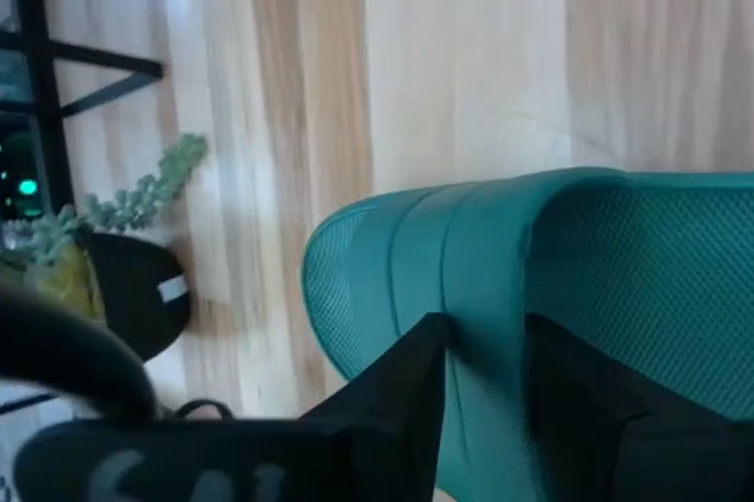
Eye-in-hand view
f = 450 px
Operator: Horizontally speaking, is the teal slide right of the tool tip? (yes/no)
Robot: yes
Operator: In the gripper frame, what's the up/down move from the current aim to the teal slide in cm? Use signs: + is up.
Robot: 1.1
